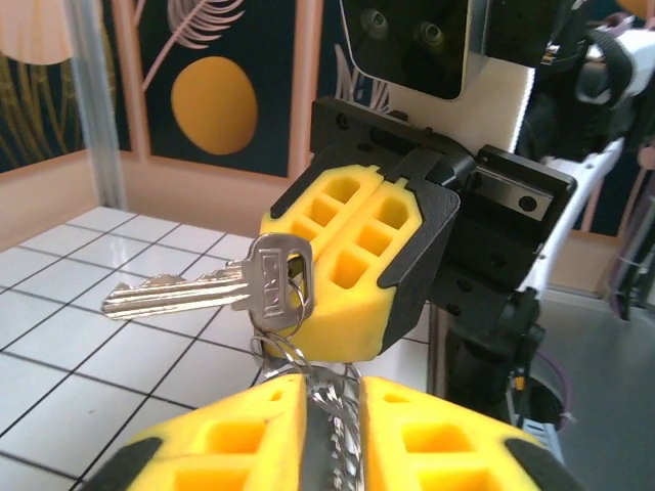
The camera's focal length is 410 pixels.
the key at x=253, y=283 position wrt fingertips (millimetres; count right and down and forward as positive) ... (-21, -14, 26)
